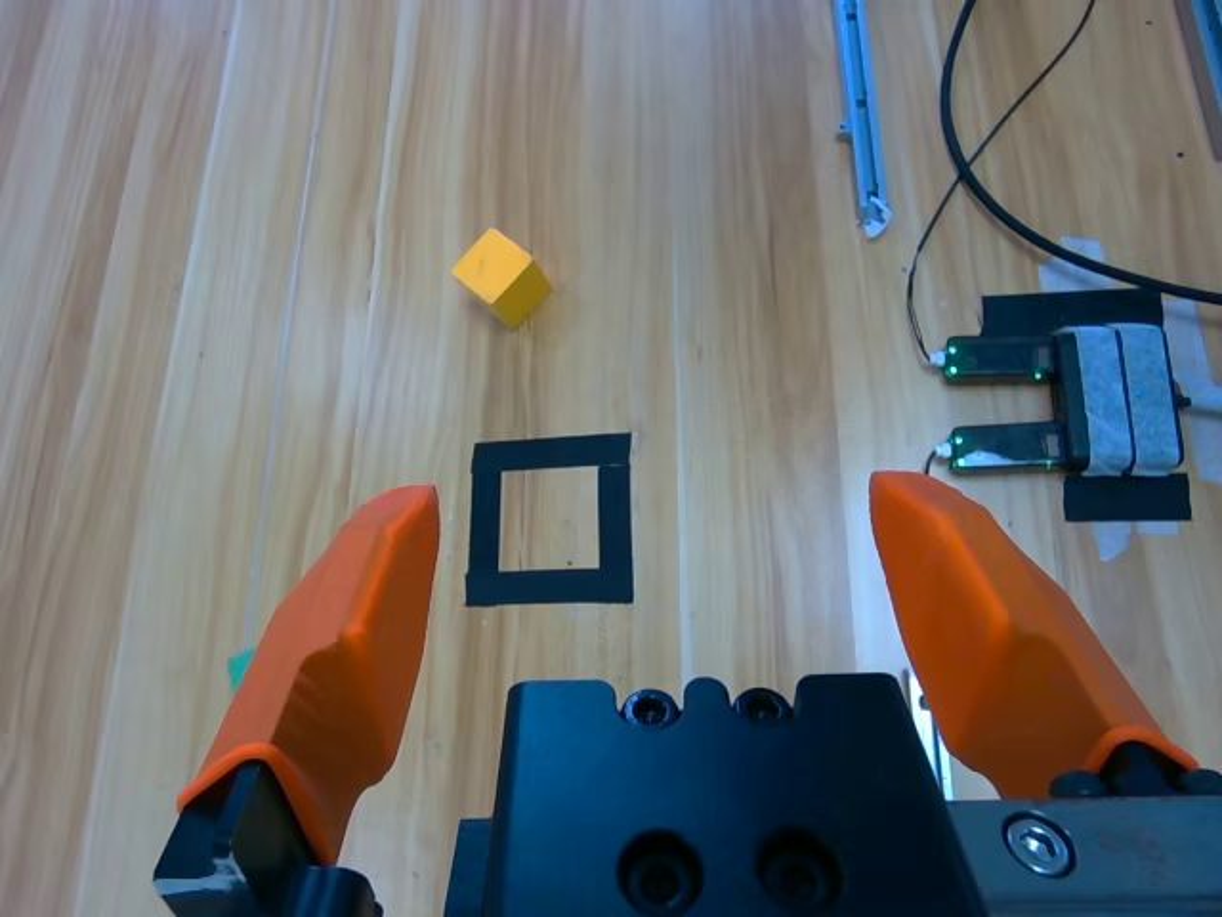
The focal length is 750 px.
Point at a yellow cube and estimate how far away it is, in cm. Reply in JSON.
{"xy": [499, 272], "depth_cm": 46.2}
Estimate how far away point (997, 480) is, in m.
0.40
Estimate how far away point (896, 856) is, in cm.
6.3
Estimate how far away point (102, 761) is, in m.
0.49
